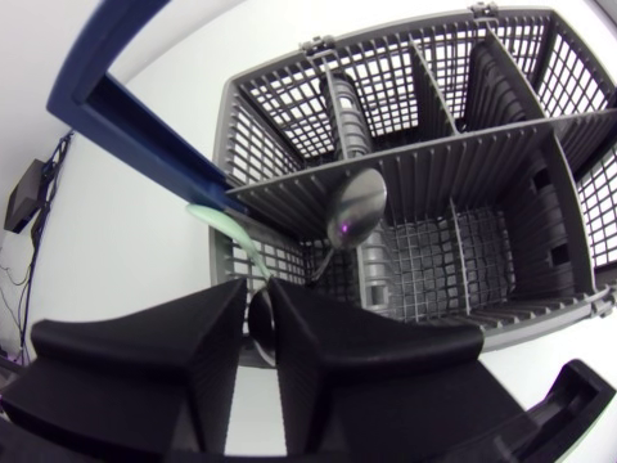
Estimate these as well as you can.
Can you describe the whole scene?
A grey plastic basket with mesh sides and several compartments sits on a white surface, with a shiny metal spoon standing in it. Black gripper jaws reach in from the bottom, near a pale green strip and a blue bar. A small black box with dark cables lies off to the left.

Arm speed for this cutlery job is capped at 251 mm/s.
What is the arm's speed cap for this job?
251 mm/s

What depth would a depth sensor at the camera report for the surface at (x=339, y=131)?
roughly 5.1 inches

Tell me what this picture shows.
A black gripper is holding a piece of cutlery at a grey divided basket that has a metal spoon in it.

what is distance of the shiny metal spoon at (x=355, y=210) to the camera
roughly 4.2 inches

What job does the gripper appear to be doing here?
It seems to be putting spoons into a cutlery basket or taking them out.

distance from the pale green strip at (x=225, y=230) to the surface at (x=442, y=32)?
roughly 6.0 inches

